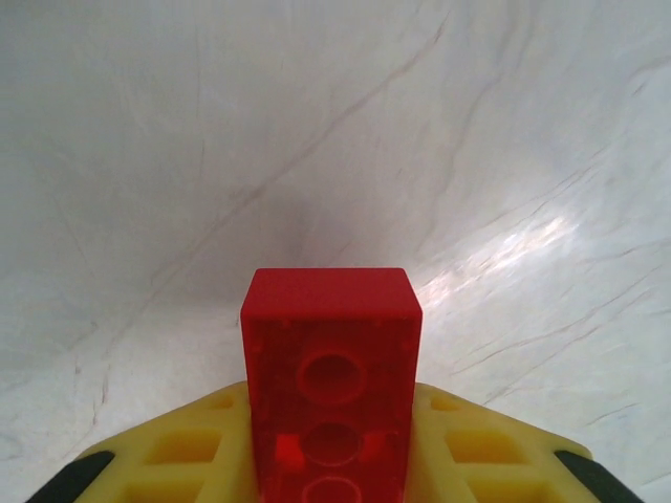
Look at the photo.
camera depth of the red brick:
0.072 m
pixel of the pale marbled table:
(503, 136)
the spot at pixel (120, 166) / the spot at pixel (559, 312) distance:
0.133 m
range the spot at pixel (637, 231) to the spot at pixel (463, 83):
0.069 m
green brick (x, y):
Green brick not found
